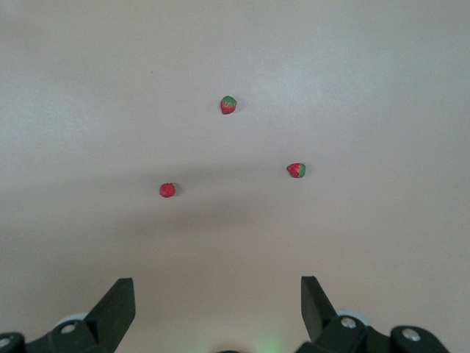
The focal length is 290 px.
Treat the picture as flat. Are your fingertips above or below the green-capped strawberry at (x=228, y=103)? below
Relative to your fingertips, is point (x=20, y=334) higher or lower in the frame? lower
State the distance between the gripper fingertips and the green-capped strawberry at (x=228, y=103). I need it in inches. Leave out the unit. 17.6
